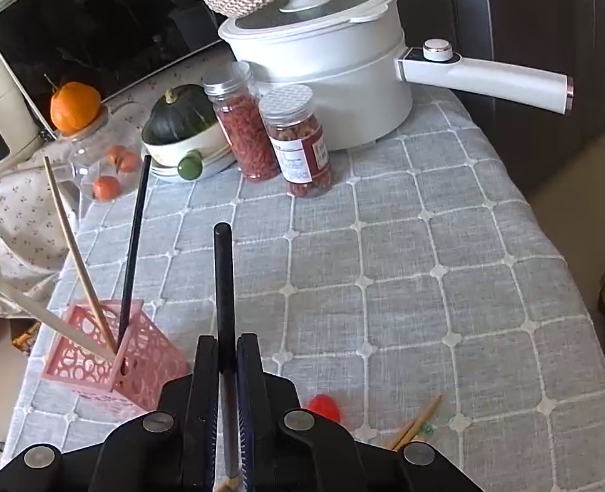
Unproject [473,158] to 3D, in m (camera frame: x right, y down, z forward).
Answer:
(0.202, -0.099, 0.412)

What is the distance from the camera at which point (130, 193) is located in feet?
1.77

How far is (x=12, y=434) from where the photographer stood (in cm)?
30.1

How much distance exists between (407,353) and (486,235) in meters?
0.14

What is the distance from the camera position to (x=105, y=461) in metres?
0.06

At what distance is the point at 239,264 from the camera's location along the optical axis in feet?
1.32

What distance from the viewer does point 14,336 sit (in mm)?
656

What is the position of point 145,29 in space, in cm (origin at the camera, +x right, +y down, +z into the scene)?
(-23.5, -35.1, 51.0)

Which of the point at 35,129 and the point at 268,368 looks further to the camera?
the point at 35,129

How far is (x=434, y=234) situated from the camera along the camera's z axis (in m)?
0.36

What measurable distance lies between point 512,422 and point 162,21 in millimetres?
676

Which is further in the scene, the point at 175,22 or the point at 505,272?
the point at 175,22

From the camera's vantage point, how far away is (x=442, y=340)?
0.961 ft

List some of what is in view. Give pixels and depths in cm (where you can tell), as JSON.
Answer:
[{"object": "white pot", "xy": [327, 71], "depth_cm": 38.4}, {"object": "grey checked tablecloth", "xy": [446, 277], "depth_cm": 32.9}, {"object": "pink basket", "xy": [127, 365], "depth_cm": 24.5}, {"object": "black chopstick", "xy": [133, 246]}, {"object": "wooden chopstick", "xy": [74, 250]}, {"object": "red utensil", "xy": [324, 406]}]

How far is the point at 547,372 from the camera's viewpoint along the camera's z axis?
245mm

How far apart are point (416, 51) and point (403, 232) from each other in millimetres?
219

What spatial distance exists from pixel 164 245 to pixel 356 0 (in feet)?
1.22

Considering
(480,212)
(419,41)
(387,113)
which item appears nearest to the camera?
(480,212)
